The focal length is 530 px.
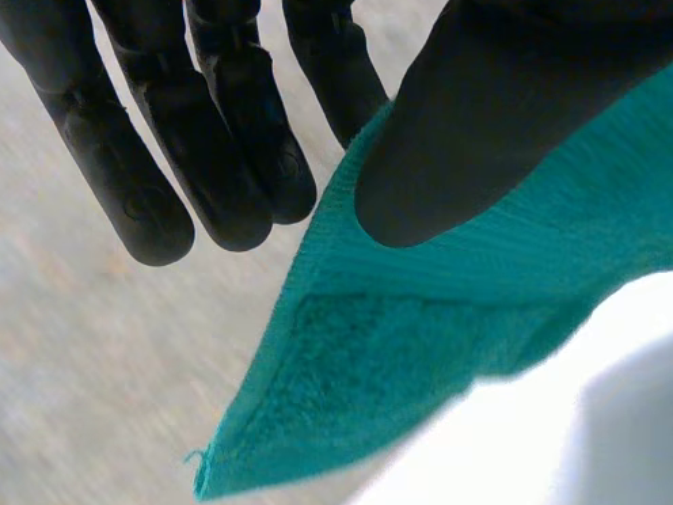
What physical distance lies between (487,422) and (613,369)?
0.446 ft

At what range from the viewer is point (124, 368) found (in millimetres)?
599

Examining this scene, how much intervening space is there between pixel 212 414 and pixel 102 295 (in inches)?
7.46

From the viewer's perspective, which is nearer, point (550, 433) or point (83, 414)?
point (550, 433)

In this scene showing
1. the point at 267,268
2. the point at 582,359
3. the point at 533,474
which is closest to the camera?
the point at 533,474

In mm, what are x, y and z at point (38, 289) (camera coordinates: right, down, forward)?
(-342, 43, 587)

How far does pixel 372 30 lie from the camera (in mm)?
687

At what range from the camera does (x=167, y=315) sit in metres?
0.613

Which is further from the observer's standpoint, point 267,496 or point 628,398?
point 267,496

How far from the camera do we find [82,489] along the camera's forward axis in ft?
1.905

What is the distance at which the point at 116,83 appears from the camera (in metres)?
0.620

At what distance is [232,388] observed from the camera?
0.622m

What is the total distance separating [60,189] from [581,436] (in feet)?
1.949

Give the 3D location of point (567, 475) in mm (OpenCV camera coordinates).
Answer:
(187, 181, 441)

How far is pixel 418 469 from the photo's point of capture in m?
0.592

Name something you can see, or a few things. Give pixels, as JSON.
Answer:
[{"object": "towel", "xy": [407, 348]}]

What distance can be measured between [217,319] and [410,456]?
10.96 inches

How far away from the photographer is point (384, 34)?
690 mm
